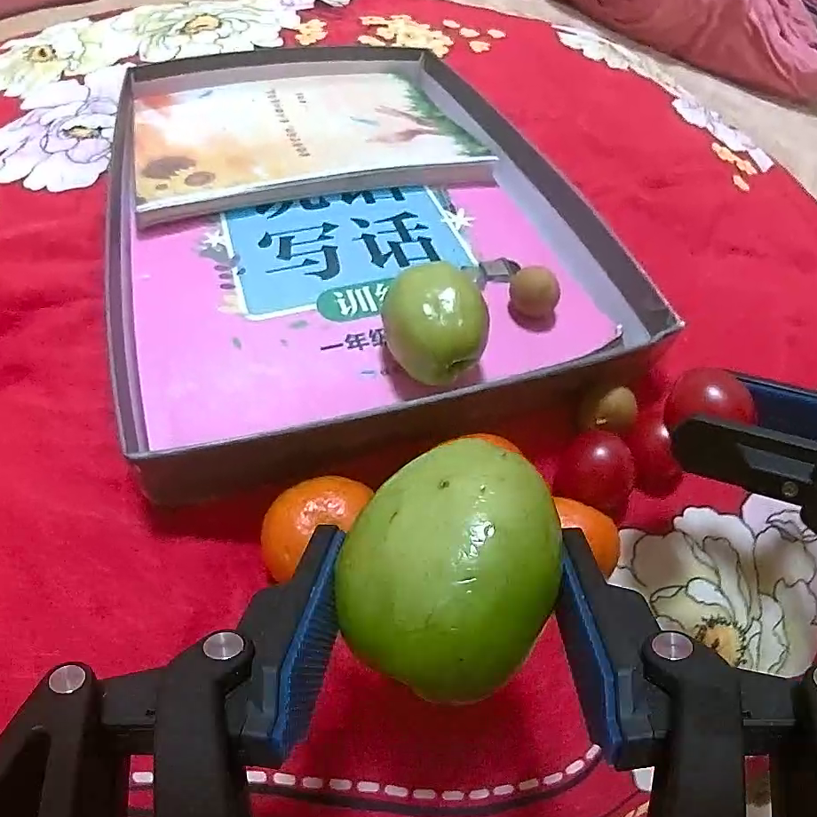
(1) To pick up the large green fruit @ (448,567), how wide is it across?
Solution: about 41 millimetres
